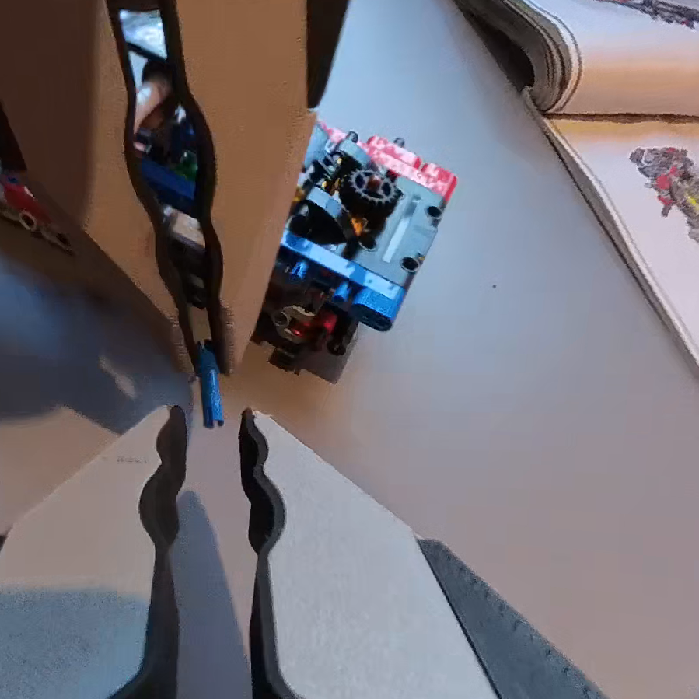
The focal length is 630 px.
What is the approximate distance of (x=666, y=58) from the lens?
45.1 centimetres

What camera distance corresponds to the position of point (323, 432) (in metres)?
0.238

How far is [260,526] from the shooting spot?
109 mm

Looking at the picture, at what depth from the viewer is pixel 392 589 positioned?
84mm

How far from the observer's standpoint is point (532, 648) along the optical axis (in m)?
0.078

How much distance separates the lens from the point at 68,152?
0.125 meters

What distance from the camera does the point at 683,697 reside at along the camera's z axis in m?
0.226

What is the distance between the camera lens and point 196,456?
0.210m

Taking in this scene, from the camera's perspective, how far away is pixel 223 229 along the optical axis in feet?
0.462
